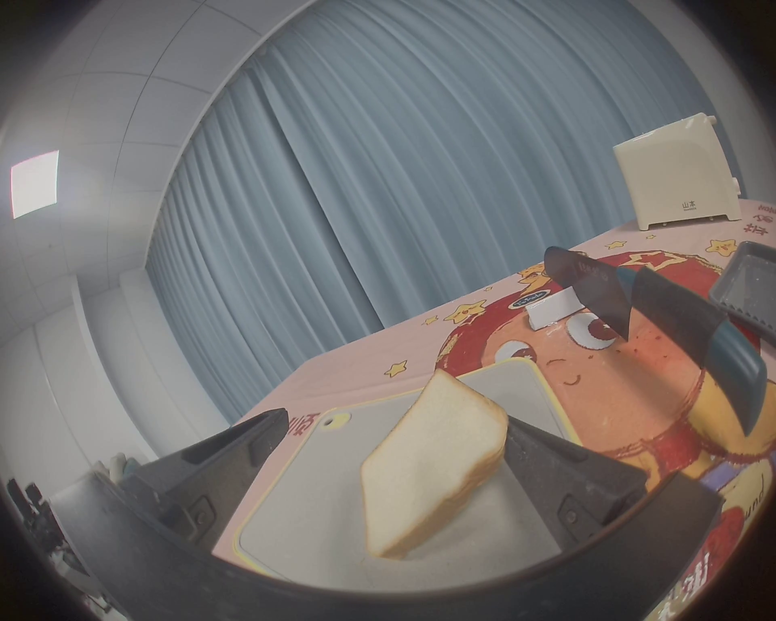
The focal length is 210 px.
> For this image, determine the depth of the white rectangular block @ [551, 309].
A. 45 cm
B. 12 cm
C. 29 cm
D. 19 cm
D. 19 cm
